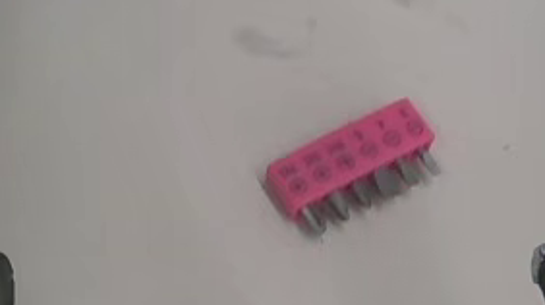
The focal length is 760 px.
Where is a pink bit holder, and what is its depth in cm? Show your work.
Location: (360, 165)
Edges: (281, 205), (430, 129)
Size in pixels = √((430 - 281)² + (205 - 129)²) = 167 px
Real size ≈ 4.6 cm
Depth = focal length · real size / size in pixels = 760 · 4.6 / 167 = 20.9 cm
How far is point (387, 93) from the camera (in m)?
0.229
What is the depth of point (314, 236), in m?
0.208
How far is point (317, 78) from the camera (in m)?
0.231
